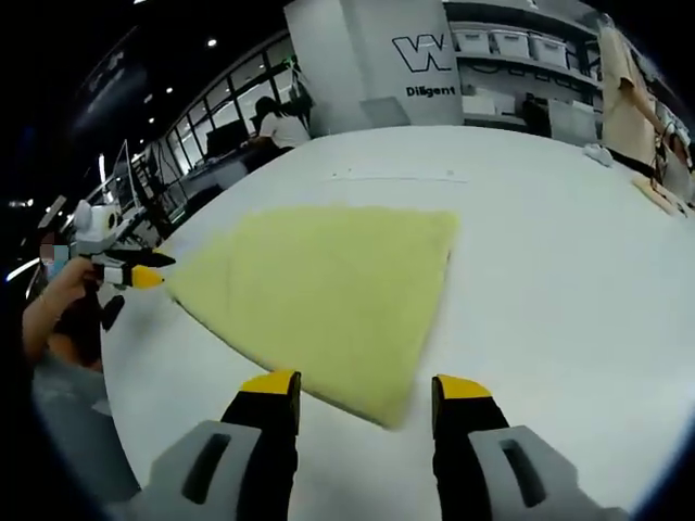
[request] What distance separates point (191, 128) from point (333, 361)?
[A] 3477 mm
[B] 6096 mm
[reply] [B]
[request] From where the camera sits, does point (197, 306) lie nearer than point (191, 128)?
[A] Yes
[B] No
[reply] [A]
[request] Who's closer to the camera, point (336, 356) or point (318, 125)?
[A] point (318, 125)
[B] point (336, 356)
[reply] [B]
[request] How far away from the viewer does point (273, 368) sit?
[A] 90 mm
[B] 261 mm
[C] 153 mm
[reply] [C]
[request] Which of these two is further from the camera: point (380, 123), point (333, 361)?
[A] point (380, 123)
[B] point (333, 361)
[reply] [A]
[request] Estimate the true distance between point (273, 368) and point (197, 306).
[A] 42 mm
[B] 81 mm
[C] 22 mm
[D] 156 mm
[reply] [D]
